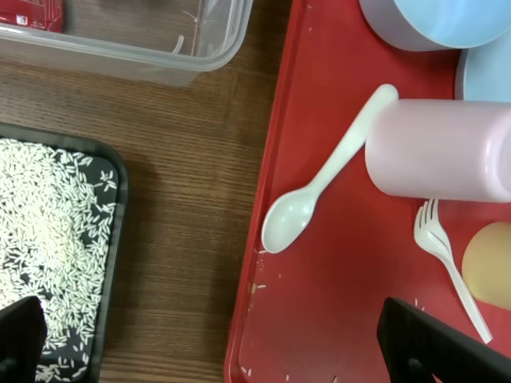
Question: Horizontal alignment with the light-blue bowl at pixel [506, 68] requires moving which way, left or right?
Answer: right

Question: To aim straight at the light-blue bowl at pixel [506, 68], how far up or down in the gripper frame should the gripper travel (centimeters)? No need to be exact. Don't use digits.
Answer: four centimetres up

Question: How far are the pincers' tips from the red tray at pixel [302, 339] (centimeters)? No need to be exact. Don't use digits.
Answer: twenty-two centimetres

Question: Say whether the spoon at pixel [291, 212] is left of the gripper.
Answer: nope

